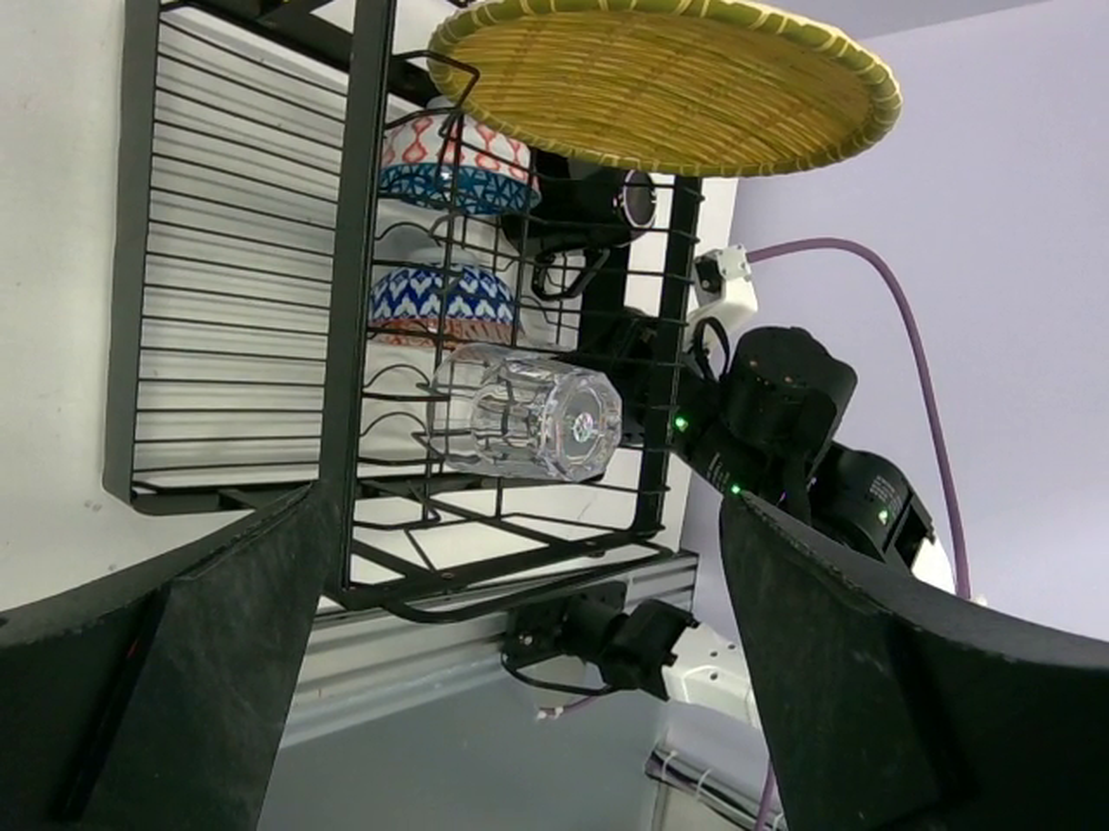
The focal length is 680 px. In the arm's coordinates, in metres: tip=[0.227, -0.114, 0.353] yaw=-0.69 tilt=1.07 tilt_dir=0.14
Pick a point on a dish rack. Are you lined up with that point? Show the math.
Dish rack: pixel (255, 390)
Where the gripper would land if lowered vertically: (58, 378)
Offset right in the image ≈ 0.107 m
Offset up in the image ≈ -0.017 m
Image right, in the arm's axes = (cos(yaw), sin(yaw)) = (cos(-0.69), sin(-0.69)) = (0.771, -0.637)
Image up, in the arm's axes = (-sin(yaw), cos(yaw)) = (0.637, 0.771)
Move = offset right * image right + offset up * image up = 0.107 * (0.771, -0.637) + (-0.017) * (0.637, 0.771) = (0.072, -0.081) m
New position = tip + move = (0.227, -0.114) + (0.072, -0.081) = (0.299, -0.195) m
Length of the move = sqrt(0.072^2 + (-0.081)^2) = 0.108 m
Lined up (within 0.02 m)? 0.108 >= 0.02, so no
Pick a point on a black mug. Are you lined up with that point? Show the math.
Black mug: pixel (595, 208)
Where the gripper would land if lowered vertically: (58, 378)
Offset right in the image ≈ 0.318 m
Offset up in the image ≈ 0.111 m
Image right, in the arm's axes = (cos(yaw), sin(yaw)) = (cos(-0.69), sin(-0.69)) = (0.771, -0.637)
Image up, in the arm's axes = (-sin(yaw), cos(yaw)) = (0.637, 0.771)
Move = offset right * image right + offset up * image up = 0.318 * (0.771, -0.637) + 0.111 * (0.637, 0.771) = (0.316, -0.117) m
New position = tip + move = (0.227, -0.114) + (0.316, -0.117) = (0.543, -0.231) m
Length of the move = sqrt(0.316^2 + (-0.117)^2) = 0.337 m
Lined up (within 0.02 m)? 0.337 >= 0.02, so no
